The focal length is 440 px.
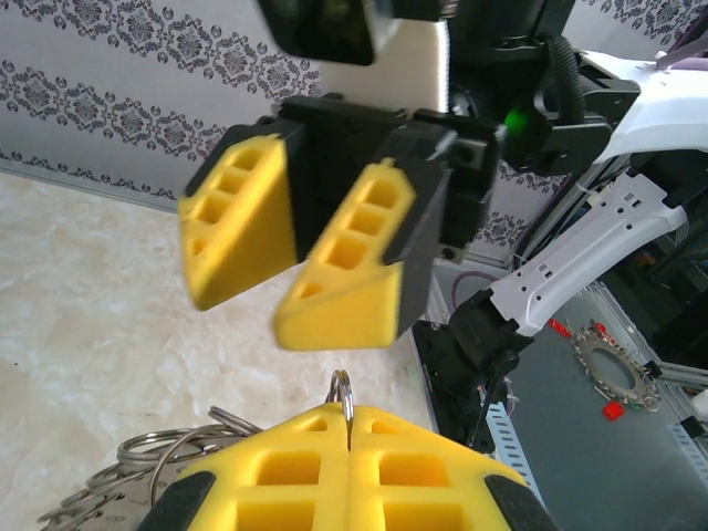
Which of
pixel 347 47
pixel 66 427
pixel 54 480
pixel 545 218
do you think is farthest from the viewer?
pixel 545 218

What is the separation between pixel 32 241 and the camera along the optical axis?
50.0 cm

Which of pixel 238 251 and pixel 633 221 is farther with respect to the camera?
pixel 633 221

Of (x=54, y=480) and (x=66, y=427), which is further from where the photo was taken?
(x=66, y=427)

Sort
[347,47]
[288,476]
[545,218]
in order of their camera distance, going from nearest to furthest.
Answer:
1. [288,476]
2. [347,47]
3. [545,218]

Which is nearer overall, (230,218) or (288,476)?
(288,476)

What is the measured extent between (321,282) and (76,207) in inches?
22.30

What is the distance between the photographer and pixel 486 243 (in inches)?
33.73

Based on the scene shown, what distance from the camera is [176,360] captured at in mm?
465

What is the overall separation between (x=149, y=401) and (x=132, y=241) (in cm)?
22.9

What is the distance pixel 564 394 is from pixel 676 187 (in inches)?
15.24

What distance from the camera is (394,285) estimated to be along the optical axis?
0.12 metres

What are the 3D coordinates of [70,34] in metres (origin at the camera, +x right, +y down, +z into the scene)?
(-0.347, -0.294, 0.540)

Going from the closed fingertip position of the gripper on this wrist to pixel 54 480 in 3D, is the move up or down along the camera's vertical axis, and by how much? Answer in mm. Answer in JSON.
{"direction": "down", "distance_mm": 136}

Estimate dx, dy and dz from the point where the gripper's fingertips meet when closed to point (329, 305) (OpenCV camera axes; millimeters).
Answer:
(-6, -24, 25)

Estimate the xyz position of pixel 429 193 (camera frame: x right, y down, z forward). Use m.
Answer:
(0.025, -0.023, 0.130)

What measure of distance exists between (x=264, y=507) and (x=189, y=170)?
0.69 m

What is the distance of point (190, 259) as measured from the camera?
138mm

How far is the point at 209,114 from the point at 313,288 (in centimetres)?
58.4

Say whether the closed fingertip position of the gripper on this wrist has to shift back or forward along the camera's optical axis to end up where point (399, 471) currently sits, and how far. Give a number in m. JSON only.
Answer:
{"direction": "back", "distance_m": 0.021}

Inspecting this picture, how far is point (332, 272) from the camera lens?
0.12 meters

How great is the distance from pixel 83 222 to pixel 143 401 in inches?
10.45

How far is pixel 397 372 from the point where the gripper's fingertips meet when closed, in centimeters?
49.5

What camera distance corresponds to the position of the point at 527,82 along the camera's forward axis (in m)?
0.22

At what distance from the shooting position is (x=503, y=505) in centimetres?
5.6

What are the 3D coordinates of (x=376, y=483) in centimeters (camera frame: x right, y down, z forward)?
(0.4, 3.1, 6.2)

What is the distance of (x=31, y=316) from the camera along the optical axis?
43.6 centimetres
